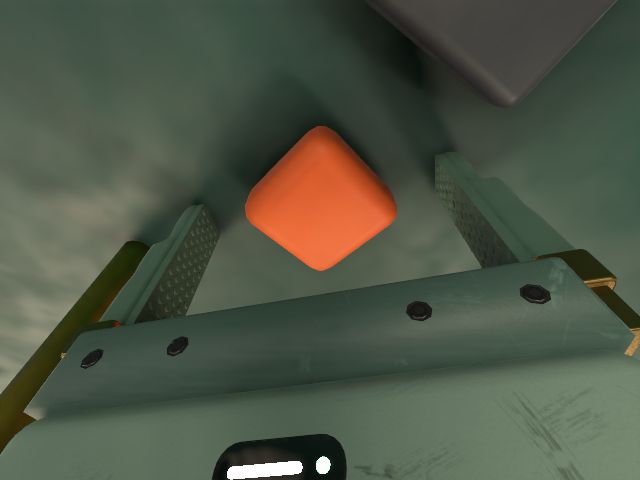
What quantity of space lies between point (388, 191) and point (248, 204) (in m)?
0.06

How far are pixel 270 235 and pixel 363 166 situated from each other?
49 mm

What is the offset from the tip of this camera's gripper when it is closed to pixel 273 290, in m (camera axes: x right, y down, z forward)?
(-0.028, 0.052, 0.039)

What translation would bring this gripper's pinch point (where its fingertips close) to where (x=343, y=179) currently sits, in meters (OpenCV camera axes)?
(0.010, -0.003, -0.033)

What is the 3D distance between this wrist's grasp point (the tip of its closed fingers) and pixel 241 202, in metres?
0.04

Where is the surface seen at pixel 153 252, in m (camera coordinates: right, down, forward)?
(-0.067, 0.005, 0.124)

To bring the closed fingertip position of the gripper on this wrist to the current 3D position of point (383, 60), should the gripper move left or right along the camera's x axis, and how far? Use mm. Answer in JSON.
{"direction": "right", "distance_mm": 25}

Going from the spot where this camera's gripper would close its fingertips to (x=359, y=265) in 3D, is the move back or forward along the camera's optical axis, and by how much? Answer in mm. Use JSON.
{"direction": "forward", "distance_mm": 27}

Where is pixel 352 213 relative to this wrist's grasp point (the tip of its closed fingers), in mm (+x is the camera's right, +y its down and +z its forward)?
(14, 10, -24)

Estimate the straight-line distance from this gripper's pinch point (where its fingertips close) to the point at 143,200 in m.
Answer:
0.09

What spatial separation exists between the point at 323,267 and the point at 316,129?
0.204 ft

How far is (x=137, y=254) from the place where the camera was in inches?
6.35

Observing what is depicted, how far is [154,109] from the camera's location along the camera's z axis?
0.13 m

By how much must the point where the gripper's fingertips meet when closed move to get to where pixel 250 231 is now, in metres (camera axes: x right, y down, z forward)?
(-0.036, 0.016, 0.012)

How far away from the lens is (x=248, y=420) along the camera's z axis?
49 mm

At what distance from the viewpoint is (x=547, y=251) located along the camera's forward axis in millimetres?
79

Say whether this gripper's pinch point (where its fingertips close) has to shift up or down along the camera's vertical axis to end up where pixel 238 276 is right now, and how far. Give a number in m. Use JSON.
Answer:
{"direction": "down", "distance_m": 0.042}

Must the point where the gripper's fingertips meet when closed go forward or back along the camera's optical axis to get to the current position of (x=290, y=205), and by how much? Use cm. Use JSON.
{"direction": "back", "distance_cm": 2.6}

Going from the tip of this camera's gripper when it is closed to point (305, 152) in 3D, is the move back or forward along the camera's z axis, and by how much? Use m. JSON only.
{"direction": "back", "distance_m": 0.036}

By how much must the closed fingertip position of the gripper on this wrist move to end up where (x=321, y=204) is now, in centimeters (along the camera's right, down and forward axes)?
(0.1, 0.6, -2.7)
